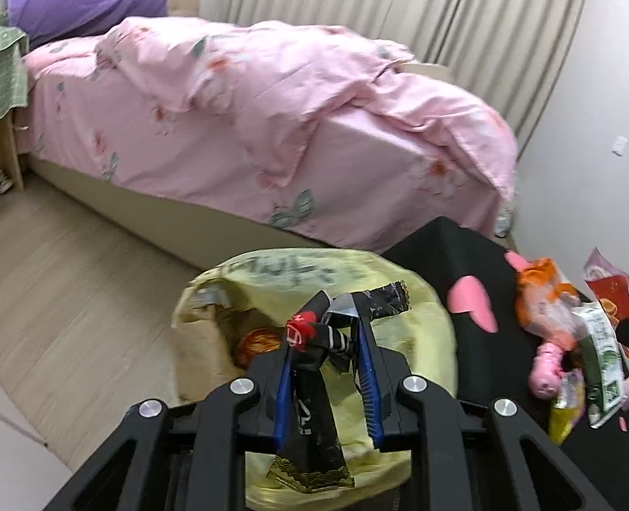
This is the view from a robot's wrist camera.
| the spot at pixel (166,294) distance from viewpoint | 0.79 m |
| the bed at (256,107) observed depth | 0.44 m |
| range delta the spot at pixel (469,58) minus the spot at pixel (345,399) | 1.34 m |
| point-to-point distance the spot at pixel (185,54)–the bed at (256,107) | 0.20 m |
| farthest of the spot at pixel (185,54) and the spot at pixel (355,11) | the spot at pixel (355,11) |
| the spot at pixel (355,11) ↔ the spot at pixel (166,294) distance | 2.22 m |
